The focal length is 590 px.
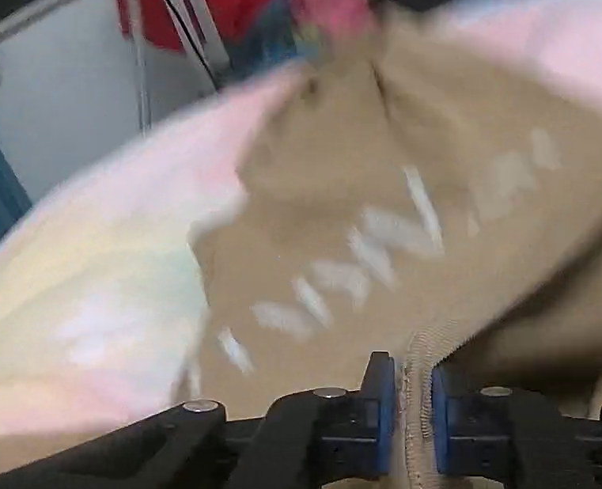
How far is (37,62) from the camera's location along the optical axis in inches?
63.78

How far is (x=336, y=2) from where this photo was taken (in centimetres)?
123.8

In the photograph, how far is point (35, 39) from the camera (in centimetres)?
158.8

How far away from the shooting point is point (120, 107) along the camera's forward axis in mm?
1741

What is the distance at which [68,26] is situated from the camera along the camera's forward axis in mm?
1596

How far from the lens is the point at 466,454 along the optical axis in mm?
92

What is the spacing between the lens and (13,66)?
1.608m

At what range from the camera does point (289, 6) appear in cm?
133.2

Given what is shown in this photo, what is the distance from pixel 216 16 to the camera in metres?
1.194
